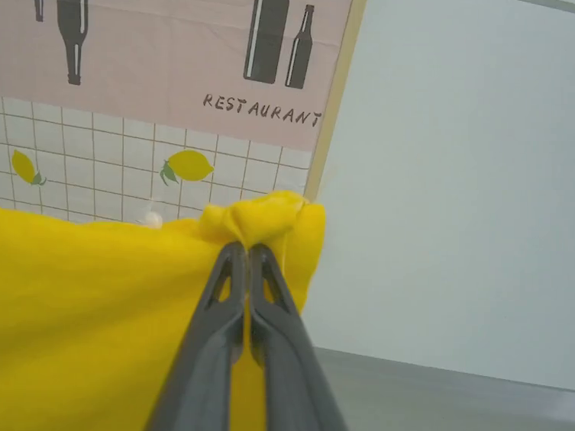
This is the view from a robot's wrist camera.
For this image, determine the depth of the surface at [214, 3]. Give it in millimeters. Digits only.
480
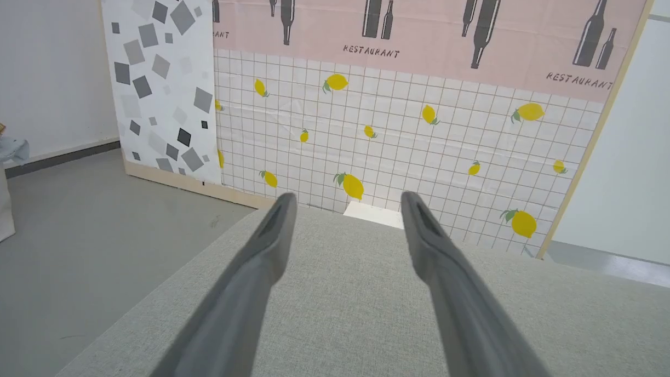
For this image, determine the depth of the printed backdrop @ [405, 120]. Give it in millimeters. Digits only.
832
